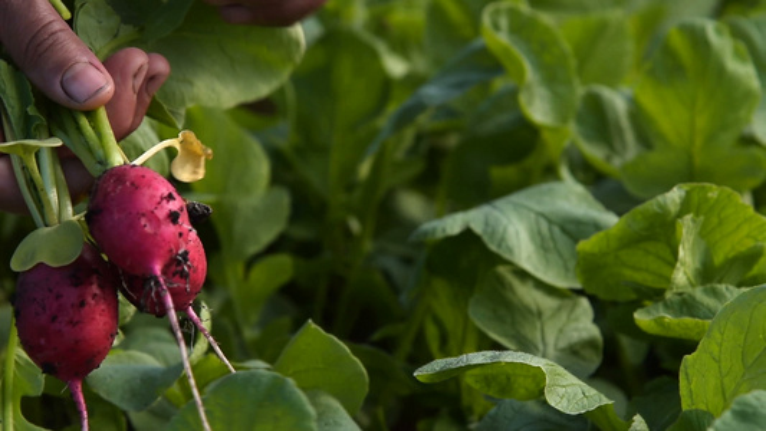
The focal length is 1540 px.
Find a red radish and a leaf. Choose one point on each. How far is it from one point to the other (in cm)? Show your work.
Red radish: at (137, 219), depth ≈ 45.8 cm
Leaf: at (532, 229), depth ≈ 61.6 cm
Gap across the image ≈ 13.3 cm
Depth gap = 61.6 - 45.8 = 15.8 cm
Distance = √(gap across the image² + depth gap²) = √(13.3² + 15.8²) = 20.7 cm
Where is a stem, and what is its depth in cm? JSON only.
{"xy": [40, 190], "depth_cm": 47.4}
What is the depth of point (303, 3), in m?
0.58
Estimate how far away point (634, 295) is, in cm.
59.1
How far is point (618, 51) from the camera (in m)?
0.81
